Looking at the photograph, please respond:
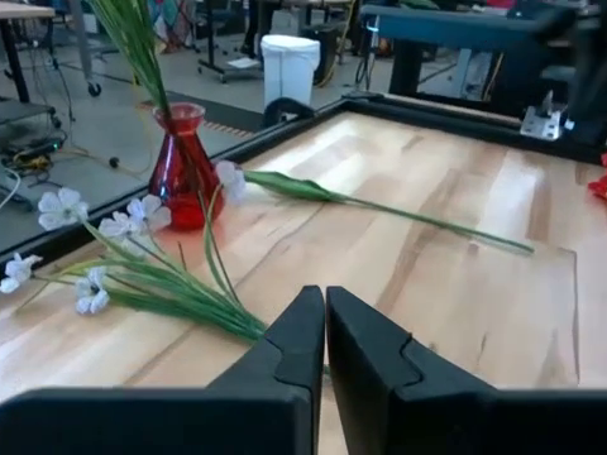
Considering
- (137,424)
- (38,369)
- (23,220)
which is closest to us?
(137,424)

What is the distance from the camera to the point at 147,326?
0.861ft

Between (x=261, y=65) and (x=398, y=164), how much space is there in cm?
449.2

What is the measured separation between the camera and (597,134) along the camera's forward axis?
587mm

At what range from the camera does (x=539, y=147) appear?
61.5 centimetres

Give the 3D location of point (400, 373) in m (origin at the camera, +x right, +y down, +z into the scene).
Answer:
(0.015, 0.022, 0.062)

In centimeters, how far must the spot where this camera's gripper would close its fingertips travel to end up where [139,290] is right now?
21.3

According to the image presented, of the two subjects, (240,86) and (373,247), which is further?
(240,86)

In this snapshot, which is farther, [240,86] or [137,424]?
[240,86]

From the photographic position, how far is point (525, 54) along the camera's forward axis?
0.871m

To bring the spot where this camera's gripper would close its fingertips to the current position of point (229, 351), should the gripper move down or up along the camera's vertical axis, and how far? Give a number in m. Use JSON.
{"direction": "down", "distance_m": 0.057}

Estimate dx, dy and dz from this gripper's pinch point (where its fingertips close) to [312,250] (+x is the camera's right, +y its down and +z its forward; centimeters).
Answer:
(0.2, 0.0, 24.3)

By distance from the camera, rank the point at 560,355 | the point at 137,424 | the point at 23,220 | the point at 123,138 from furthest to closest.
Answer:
the point at 123,138
the point at 23,220
the point at 560,355
the point at 137,424

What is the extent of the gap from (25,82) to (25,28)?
413 millimetres

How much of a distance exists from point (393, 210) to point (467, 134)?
1.037 ft

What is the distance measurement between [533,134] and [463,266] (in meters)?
0.379

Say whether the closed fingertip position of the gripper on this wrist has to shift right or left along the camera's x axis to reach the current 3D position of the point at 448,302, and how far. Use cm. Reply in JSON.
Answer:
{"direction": "right", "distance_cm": 10.2}

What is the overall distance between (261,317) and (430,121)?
522 millimetres

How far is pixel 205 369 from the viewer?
0.782ft

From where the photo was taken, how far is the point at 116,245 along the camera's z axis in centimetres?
29.5

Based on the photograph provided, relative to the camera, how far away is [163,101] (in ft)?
1.056

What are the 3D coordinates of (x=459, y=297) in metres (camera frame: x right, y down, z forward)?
(0.118, 0.053, 0.314)

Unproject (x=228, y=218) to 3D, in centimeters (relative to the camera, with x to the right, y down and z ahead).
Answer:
(-7.2, -0.9, 38.7)

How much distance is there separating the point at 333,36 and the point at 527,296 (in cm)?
481.4

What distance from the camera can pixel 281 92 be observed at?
333.2 cm

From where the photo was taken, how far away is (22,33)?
9.742 ft

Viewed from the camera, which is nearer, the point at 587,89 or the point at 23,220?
the point at 587,89
